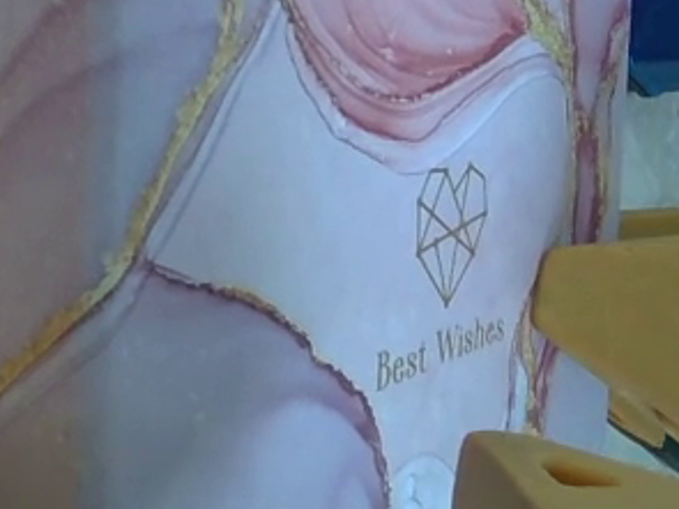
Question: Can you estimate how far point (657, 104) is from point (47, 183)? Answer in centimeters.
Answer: Point (657, 104) lies at a distance from point (47, 183) of about 47.2 centimeters.

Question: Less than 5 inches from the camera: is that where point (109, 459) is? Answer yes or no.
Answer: Yes

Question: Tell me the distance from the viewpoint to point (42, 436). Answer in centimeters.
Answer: The camera sees point (42, 436) at a depth of 8.0 centimeters.

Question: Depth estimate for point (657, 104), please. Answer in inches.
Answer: The depth of point (657, 104) is 19.7 inches.

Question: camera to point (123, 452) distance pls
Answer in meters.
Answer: The distance from the camera to point (123, 452) is 0.081 meters.

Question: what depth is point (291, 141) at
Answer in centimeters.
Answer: The depth of point (291, 141) is 9.8 centimeters.

